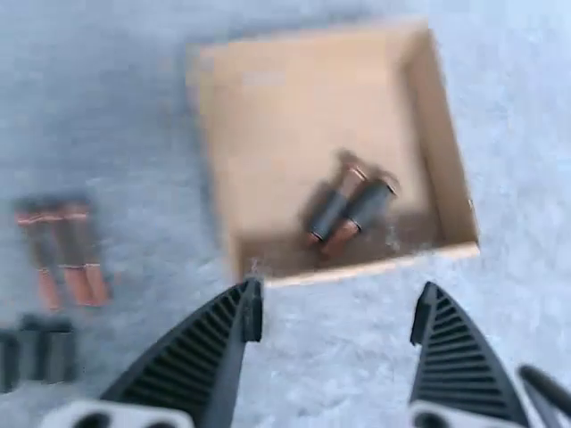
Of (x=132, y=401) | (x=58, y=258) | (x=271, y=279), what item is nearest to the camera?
(x=132, y=401)

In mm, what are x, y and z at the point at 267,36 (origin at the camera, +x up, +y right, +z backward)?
(139, -22, -314)

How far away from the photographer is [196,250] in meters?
0.294

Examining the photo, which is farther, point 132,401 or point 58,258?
point 58,258

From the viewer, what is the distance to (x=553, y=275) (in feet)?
0.986

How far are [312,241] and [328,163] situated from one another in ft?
0.196

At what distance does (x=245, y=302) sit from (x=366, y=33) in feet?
0.695

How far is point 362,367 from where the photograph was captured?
0.288 metres

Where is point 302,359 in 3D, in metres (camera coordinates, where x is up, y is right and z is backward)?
(-0.104, 0.006, -0.287)

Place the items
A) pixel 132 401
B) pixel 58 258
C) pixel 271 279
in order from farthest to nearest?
1. pixel 58 258
2. pixel 271 279
3. pixel 132 401

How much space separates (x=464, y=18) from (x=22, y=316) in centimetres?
40.1

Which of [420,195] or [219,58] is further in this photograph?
[420,195]

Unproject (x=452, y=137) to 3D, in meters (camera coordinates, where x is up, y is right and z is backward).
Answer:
(0.051, 0.106, -0.270)

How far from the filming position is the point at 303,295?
0.293m

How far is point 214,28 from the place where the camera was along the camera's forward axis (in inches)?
12.35

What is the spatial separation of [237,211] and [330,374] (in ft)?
0.441

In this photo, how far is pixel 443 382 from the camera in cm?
8.5

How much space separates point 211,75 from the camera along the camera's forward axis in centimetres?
28.4

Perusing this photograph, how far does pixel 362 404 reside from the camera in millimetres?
285

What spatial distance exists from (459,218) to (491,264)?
5.3 cm

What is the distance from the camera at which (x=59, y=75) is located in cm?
30.5

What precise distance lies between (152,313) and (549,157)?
320 mm

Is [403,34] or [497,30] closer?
[403,34]
